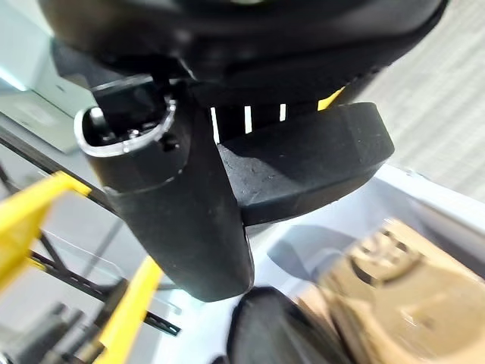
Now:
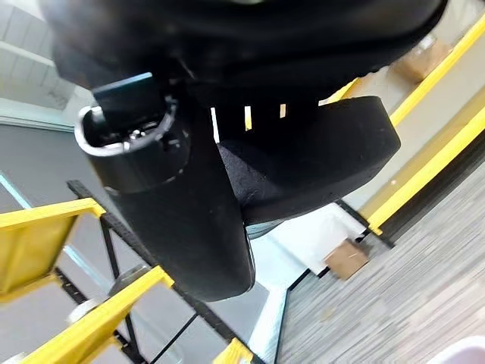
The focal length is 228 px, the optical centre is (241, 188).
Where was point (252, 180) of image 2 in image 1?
moved
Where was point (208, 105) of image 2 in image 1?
on the gripper
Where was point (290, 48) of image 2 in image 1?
on the gripper
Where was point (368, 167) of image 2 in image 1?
on the gripper
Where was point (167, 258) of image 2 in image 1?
on the gripper
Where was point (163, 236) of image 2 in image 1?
on the gripper
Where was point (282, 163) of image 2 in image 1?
moved
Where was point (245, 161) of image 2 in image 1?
moved
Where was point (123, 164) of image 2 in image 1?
on the gripper
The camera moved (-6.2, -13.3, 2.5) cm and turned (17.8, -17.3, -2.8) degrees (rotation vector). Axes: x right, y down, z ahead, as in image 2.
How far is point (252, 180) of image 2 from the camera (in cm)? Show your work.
Match in image 1: it moved, so can't triangulate
Depth: about 7.2 cm
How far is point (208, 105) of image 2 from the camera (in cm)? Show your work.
Match in image 1: it moves with the camera, so can't triangulate
Depth: about 6.3 cm
